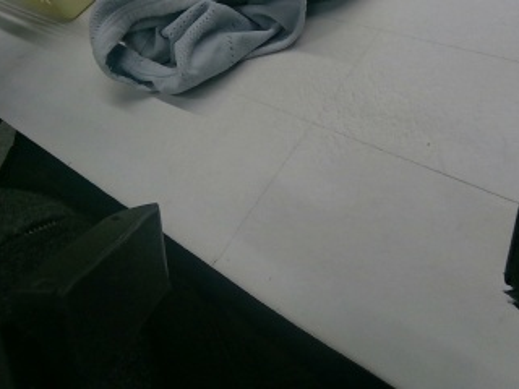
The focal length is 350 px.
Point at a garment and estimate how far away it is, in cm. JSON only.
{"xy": [167, 42], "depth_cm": 26.0}
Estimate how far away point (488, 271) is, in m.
0.165
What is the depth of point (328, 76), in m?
0.246
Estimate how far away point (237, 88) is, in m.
0.261
